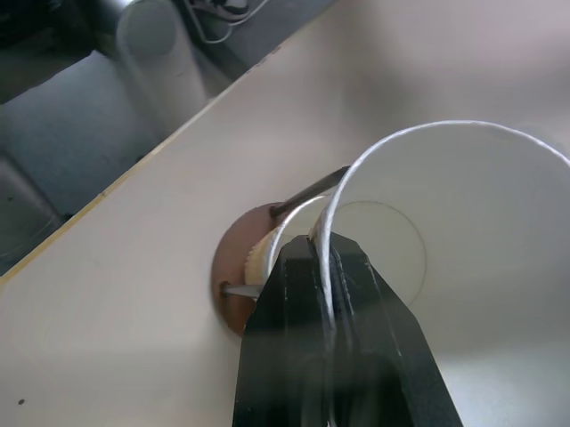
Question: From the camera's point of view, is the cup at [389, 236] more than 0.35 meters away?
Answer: No

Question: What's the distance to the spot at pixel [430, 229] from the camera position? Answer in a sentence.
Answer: The spot at pixel [430, 229] appears at a camera distance of 0.135 meters.

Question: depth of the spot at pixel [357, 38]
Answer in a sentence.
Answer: The range from the camera to the spot at pixel [357, 38] is 0.313 meters.

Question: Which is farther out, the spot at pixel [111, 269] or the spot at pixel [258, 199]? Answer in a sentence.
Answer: Comparing how far the spot at pixel [111, 269] and the spot at pixel [258, 199] are from the camera, the farther is the spot at pixel [258, 199].

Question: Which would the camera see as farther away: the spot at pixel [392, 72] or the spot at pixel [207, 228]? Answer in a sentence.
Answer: Out of the spot at pixel [392, 72] and the spot at pixel [207, 228], the one further from the camera is the spot at pixel [392, 72].

